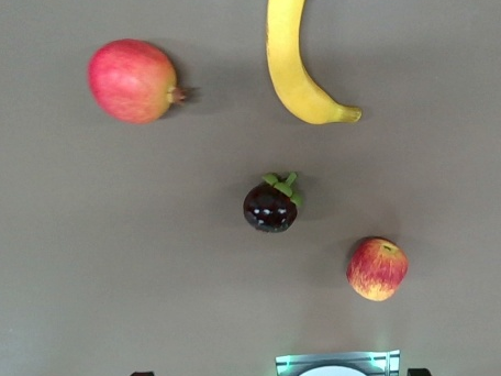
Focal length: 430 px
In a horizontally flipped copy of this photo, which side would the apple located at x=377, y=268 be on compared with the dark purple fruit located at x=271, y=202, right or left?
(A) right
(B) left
B
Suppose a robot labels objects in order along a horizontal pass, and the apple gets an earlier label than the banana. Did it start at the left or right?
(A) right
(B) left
A
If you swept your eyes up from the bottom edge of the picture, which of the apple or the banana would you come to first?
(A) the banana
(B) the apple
B
